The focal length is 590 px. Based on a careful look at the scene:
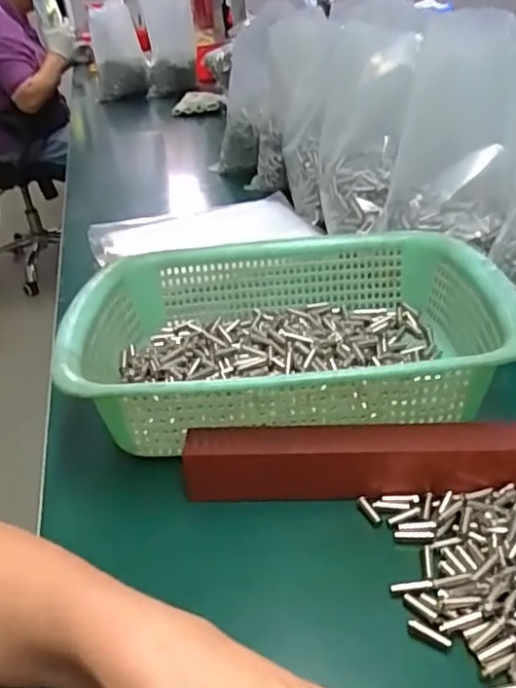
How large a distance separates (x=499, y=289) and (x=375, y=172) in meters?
0.292

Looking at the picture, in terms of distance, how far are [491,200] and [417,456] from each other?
0.328 metres

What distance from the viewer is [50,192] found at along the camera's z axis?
8.050 ft

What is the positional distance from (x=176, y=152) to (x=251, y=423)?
126.0 centimetres

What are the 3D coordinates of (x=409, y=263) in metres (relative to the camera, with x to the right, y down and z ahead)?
(0.132, -0.068, 0.519)

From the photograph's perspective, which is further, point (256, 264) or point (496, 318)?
point (256, 264)

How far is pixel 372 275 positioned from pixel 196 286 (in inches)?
8.97

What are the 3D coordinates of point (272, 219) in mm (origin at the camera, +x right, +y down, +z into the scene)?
(19, -153, 765)

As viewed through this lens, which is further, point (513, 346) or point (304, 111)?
point (304, 111)

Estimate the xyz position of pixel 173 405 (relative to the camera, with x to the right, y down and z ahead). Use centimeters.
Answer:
(-5.0, 3.8, 35.5)

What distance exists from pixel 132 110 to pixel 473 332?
1.466m

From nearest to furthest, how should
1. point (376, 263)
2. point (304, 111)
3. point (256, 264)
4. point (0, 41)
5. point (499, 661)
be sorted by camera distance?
point (499, 661) → point (376, 263) → point (256, 264) → point (304, 111) → point (0, 41)

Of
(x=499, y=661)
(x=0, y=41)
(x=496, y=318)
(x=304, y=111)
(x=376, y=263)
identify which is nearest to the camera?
(x=499, y=661)

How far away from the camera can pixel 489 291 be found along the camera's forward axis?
413 mm

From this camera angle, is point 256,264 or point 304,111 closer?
point 256,264

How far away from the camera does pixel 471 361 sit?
329 mm

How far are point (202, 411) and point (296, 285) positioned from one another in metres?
0.206

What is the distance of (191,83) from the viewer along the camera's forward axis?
1.641 metres

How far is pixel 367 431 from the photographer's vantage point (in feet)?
1.150

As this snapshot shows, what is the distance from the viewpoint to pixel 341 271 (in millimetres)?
525

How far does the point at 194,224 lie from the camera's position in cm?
73.2

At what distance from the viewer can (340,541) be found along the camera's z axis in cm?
33.6

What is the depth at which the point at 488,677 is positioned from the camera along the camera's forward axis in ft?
0.811
